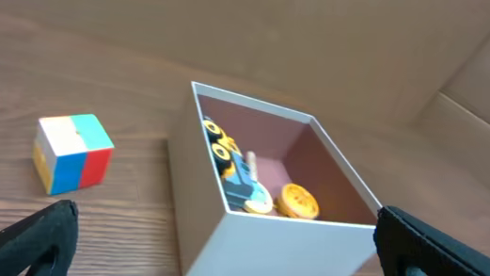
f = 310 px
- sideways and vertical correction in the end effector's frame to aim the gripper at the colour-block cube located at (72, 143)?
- 5.2 inches to the left; 2.7 inches down.
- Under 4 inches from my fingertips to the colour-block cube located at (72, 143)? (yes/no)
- No.
